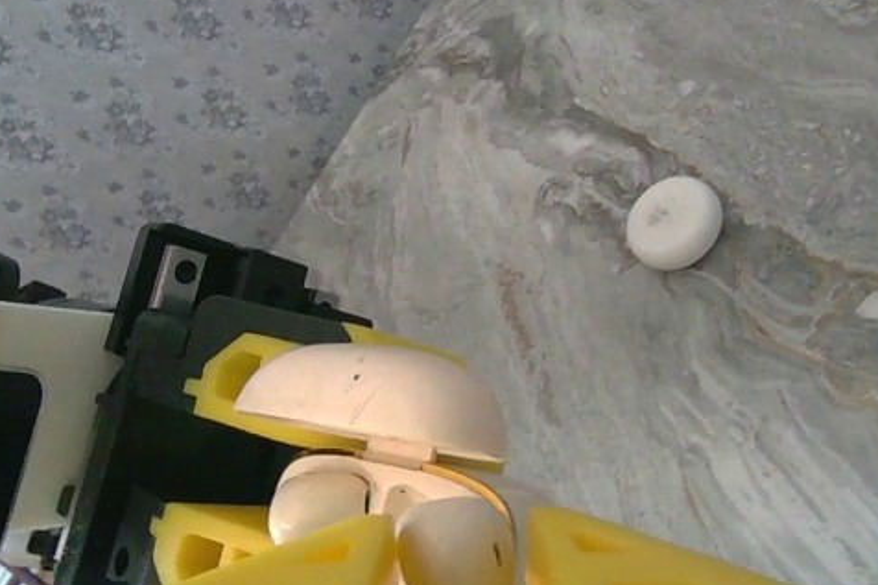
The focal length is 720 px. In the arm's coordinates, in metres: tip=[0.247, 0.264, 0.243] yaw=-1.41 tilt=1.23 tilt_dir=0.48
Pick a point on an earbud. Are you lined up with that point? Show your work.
Earbud: at (458, 558)
Spot straight below the gripper: (503, 558)
Gap right in the picture ≈ -0.006 m
Gap up in the picture ≈ 0.000 m
Picture right, in the arm's axes = (cos(yaw), sin(yaw)) = (cos(-1.41), sin(-1.41)) = (0.160, -0.987)
Picture up, in the arm's axes = (-sin(yaw), cos(yaw)) = (0.987, 0.160)
Move = gap right × picture right + gap up × picture up = -0.006 × (0.160, -0.987) + 0.000 × (0.987, 0.160) = (-0.001, 0.006) m
New position = tip + move = (0.247, 0.264) + (-0.001, 0.006) = (0.246, 0.270) m
Distance to move = √((-0.001)² + 0.006²) = 0.006 m
Lined up (within 0.02 m)? 0.006 < 0.02, so yes
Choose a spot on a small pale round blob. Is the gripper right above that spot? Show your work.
Small pale round blob: at (676, 220)
Spot straight below the gripper: (503, 558)
Gap right in the picture ≈ -0.033 m (measured parallel to the ground, though from here the point appears right of the landing spot)
Gap up in the picture ≈ 0.208 m
Picture right, in the arm's axes = (cos(yaw), sin(yaw)) = (cos(-1.41), sin(-1.41)) = (0.160, -0.987)
Picture up, in the arm's axes = (-sin(yaw), cos(yaw)) = (0.987, 0.160)
Move = gap right × picture right + gap up × picture up = -0.033 × (0.160, -0.987) + 0.208 × (0.987, 0.160) = (0.200, 0.066) m
New position = tip + move = (0.247, 0.264) + (0.200, 0.066) = (0.447, 0.330) m
Distance to move = √(0.200² + 0.066²) = 0.211 m
Lined up (within 0.02 m)? 0.211 ≥ 0.02, so no
